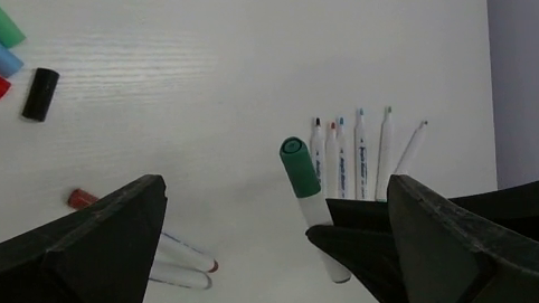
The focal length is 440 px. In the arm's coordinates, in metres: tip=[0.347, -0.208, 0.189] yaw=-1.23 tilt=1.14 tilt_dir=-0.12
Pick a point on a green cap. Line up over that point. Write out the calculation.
Green cap: pixel (295, 158)
Where the gripper would land: (93, 172)
Gap right in the picture ~ 0.030 m
Gap up in the picture ~ 0.007 m
Picture right, in the arm's axes = (cos(yaw), sin(yaw)) = (cos(-1.23), sin(-1.23)) = (0.334, -0.942)
Picture up, in the arm's axes = (-sin(yaw), cos(yaw)) = (0.942, 0.334)
Move = gap right * picture right + gap up * picture up = 0.030 * (0.334, -0.942) + 0.007 * (0.942, 0.334) = (0.017, -0.026) m
New position = tip + move = (0.347, -0.208) + (0.017, -0.026) = (0.364, -0.234) m
Length of the move = sqrt(0.017**2 + (-0.026)**2) = 0.031 m
Already lined up (within 0.02 m)? 0.031 >= 0.02, so no
